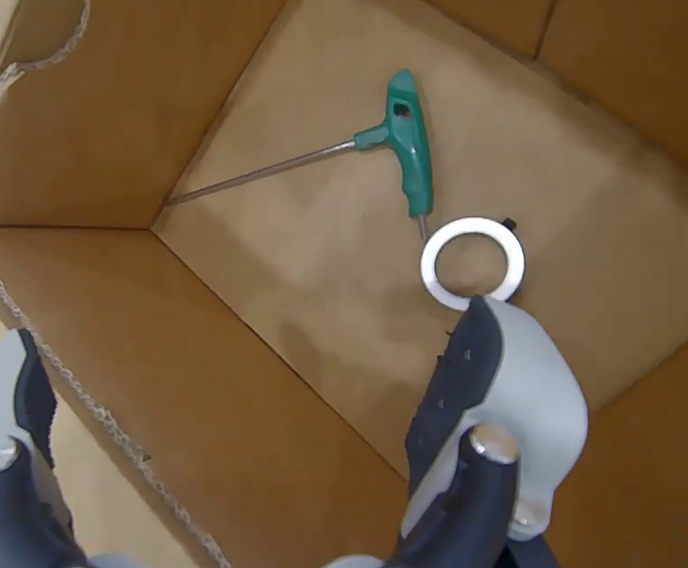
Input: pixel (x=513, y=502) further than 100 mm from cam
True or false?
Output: False
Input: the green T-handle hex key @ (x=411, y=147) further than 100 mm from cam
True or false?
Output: True
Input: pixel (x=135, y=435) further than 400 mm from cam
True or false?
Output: False
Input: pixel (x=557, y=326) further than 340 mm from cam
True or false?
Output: False
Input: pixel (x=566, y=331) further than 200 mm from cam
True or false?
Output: True
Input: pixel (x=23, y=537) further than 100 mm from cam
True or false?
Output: False
